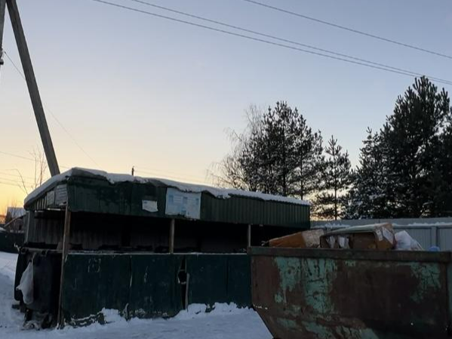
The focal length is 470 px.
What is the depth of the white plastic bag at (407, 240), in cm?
559.0
